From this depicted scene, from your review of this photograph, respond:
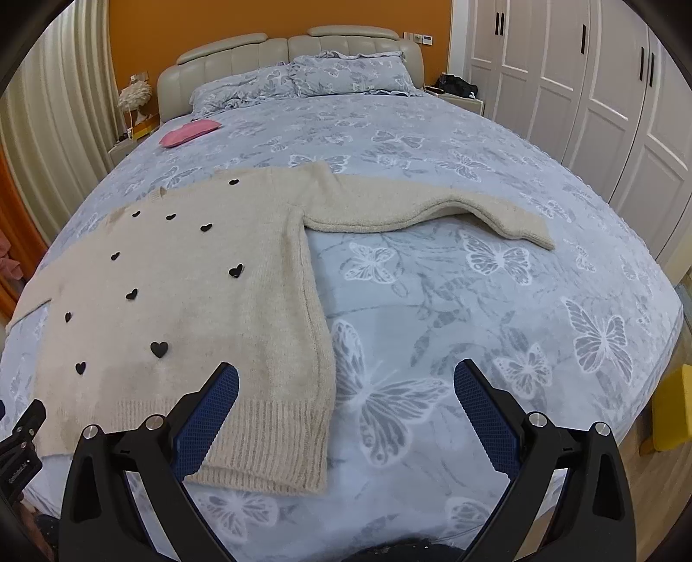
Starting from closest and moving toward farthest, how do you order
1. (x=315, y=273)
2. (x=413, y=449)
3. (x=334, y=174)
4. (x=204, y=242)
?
(x=413, y=449)
(x=315, y=273)
(x=204, y=242)
(x=334, y=174)

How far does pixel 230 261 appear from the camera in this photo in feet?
1.04

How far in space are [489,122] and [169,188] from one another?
1.25 meters

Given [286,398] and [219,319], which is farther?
[219,319]

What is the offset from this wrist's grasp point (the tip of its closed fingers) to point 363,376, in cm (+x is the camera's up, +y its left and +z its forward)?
(-3.7, -1.3, 9.6)

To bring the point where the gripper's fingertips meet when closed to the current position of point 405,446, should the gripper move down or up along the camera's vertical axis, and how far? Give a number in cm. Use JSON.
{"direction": "down", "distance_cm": 8.6}

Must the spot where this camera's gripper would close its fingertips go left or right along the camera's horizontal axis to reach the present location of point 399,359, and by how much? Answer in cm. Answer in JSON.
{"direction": "right", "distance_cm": 4.6}

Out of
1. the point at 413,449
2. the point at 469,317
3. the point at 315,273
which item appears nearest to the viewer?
the point at 413,449

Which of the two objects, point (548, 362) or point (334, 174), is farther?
point (334, 174)

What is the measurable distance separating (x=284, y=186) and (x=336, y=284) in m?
0.25

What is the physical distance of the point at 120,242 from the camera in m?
0.36

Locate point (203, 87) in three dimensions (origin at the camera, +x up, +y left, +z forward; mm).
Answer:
(1233, 870, 1097)

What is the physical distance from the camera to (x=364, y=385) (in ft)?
0.72

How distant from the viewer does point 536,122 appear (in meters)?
1.19

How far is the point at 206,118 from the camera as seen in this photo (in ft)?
3.34

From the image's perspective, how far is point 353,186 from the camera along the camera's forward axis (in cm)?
43.1

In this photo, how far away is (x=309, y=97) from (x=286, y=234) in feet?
3.97

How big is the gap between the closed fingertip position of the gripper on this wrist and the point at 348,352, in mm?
112

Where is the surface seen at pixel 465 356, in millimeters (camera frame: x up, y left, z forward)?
(-61, -113, 234)

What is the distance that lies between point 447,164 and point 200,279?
0.53m

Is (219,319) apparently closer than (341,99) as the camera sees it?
Yes

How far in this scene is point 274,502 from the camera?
152mm

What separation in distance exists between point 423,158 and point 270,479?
2.039 feet

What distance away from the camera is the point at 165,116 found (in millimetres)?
1220

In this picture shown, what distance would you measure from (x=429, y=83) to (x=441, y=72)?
0.18 meters

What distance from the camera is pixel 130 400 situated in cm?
19.3

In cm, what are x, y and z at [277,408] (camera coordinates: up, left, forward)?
(-9.7, 5.8, 20.4)
